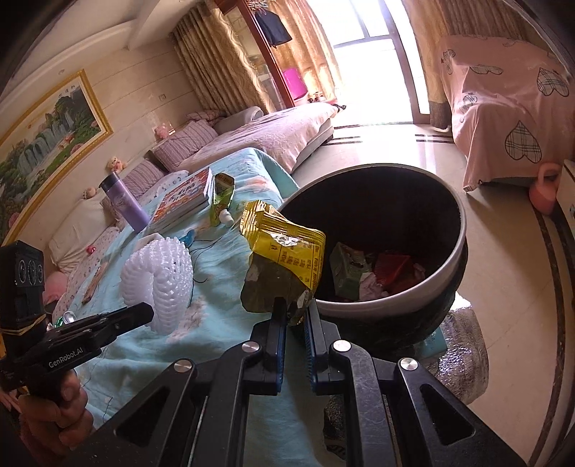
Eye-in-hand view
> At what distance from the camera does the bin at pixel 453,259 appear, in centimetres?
~11.4 cm
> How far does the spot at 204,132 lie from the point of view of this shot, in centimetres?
~192.7 cm
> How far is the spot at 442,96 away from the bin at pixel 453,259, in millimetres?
~1690 mm
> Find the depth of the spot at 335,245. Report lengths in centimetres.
~29.2 cm
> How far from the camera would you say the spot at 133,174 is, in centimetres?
~162.5 cm
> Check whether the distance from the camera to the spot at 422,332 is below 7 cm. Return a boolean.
false
